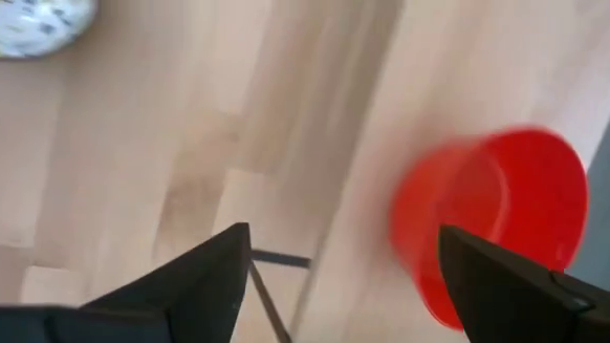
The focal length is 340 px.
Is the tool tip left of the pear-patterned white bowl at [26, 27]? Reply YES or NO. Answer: NO.
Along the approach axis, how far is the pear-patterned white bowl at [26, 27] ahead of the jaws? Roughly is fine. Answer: 6 inches.
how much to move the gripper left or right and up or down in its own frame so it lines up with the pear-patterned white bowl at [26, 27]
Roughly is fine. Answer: 8 inches to the left, 3 inches up.
